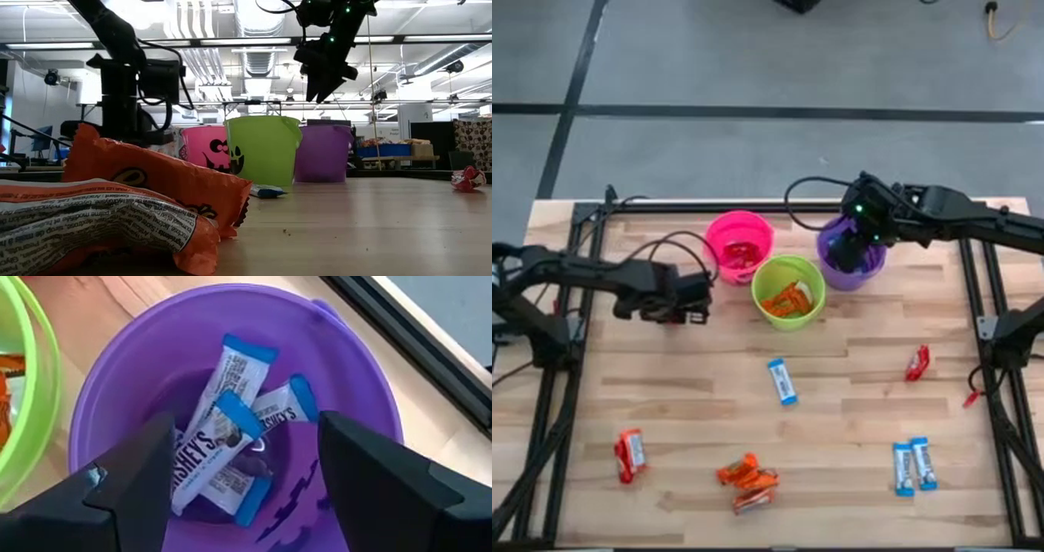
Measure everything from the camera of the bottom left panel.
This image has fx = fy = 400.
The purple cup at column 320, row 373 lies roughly 12.6cm from the fingertips.
